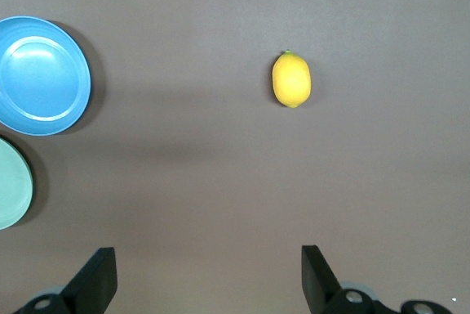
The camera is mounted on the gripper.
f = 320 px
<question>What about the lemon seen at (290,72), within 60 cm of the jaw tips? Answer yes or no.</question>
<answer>yes</answer>
